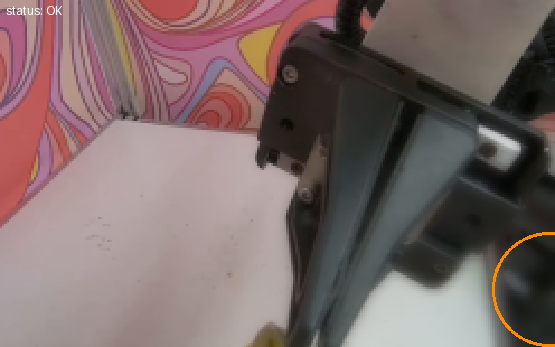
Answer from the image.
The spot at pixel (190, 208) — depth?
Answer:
63.0 cm.
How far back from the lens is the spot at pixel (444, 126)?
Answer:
12.8 cm.
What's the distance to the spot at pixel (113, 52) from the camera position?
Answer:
85.3 cm.
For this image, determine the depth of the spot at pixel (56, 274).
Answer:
54.0 cm.
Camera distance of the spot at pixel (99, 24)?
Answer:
81.7 cm.
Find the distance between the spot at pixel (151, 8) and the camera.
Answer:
78.6 cm.
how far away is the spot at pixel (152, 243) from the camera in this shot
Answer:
57.6 cm.
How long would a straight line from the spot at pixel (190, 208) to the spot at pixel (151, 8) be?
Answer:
39.8 cm.
